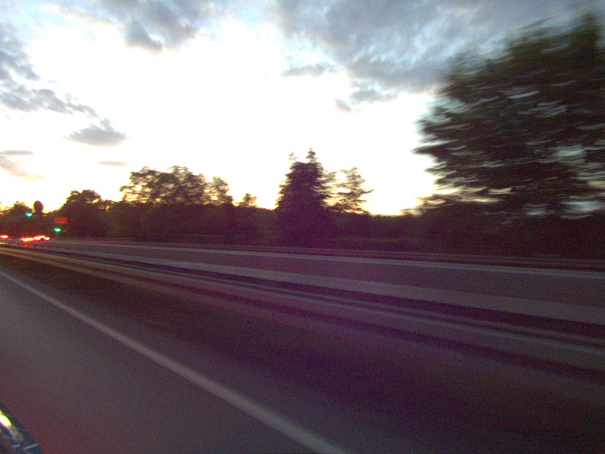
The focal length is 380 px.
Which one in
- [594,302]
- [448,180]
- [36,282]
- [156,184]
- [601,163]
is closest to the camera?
[594,302]

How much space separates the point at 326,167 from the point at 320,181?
23.5 feet

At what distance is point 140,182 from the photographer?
60.3 metres

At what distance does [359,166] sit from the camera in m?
48.3

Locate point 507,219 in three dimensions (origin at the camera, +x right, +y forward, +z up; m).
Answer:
(10.49, 19.42, 0.36)

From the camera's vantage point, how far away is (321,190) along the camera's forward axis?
45389 mm

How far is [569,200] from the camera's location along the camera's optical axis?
17.6 meters

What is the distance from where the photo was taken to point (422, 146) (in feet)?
67.0

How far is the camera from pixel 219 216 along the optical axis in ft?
172

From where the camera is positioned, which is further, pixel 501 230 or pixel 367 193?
pixel 367 193

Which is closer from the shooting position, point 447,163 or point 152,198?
point 447,163

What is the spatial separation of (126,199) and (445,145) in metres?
54.4

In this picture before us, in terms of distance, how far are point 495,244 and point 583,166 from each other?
6.01 metres

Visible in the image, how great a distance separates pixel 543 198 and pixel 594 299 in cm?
1965

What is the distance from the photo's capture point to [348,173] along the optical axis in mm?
49229

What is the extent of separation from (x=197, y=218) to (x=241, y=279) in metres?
47.5

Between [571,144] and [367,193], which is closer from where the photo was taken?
[571,144]

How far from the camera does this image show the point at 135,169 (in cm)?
6442

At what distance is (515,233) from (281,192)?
25.2m

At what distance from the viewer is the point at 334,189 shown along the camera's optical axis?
1838 inches

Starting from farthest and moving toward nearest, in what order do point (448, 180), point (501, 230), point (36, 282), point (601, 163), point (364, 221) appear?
point (364, 221) → point (448, 180) → point (501, 230) → point (601, 163) → point (36, 282)

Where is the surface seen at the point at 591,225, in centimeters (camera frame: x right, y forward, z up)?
(1326, 1741, 8)

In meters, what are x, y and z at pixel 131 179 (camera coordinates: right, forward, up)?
(-27.54, 60.47, 7.44)
